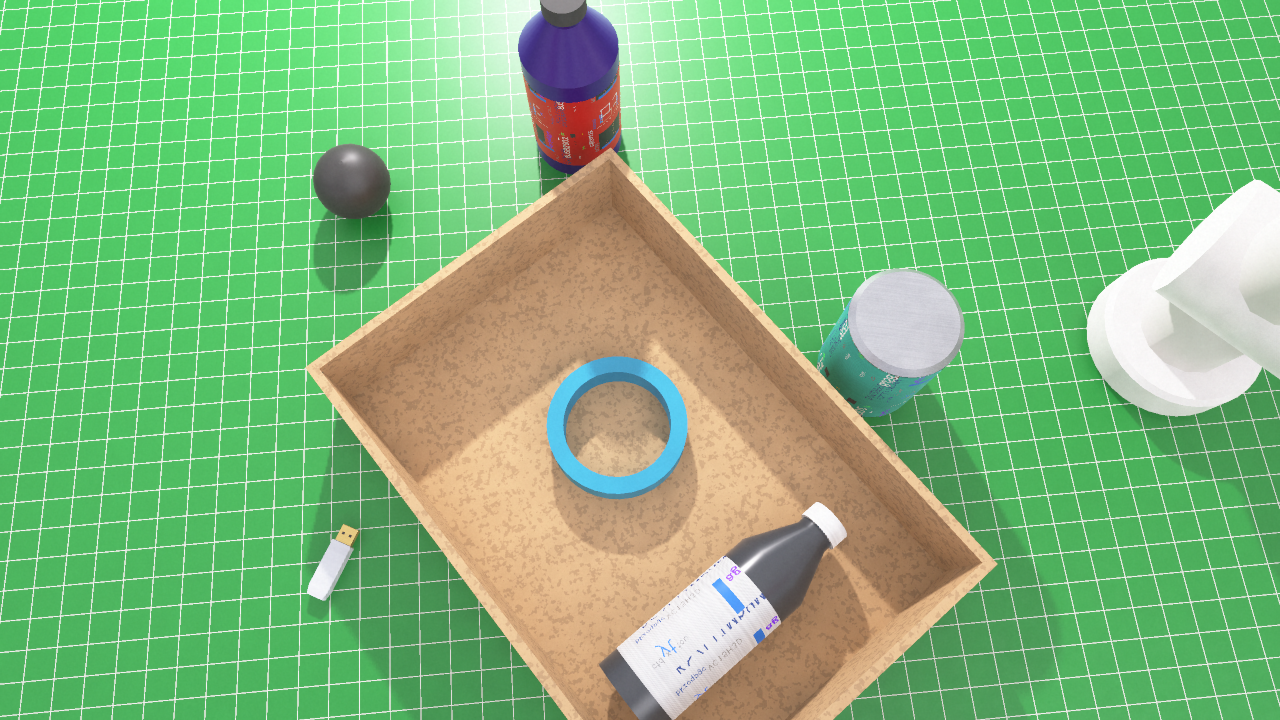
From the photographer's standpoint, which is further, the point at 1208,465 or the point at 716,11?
the point at 716,11

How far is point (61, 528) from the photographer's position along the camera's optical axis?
2.057ft

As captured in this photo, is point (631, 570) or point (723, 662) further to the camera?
point (631, 570)

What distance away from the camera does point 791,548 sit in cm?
57.3

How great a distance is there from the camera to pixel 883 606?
0.609 meters

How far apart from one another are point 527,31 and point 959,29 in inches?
15.24

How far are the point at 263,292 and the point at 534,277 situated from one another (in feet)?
0.685

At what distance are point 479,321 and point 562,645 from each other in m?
0.244

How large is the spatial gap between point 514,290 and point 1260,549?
569 millimetres

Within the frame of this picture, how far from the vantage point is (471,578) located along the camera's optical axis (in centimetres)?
54.4

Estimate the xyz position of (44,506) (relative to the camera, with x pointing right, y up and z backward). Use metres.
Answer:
(-0.425, -0.104, -0.632)

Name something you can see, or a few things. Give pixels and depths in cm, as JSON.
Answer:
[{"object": "plug", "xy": [333, 563], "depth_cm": 61.2}, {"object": "bottle", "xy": [571, 83], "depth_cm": 60.1}]

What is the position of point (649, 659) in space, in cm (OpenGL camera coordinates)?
(0.6, -18.5, -54.6)

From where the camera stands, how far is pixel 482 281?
2.130ft

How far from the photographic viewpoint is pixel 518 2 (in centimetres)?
76.5

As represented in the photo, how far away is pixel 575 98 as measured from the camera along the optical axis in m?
0.614

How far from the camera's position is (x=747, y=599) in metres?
0.556

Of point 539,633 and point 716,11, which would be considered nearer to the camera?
point 539,633
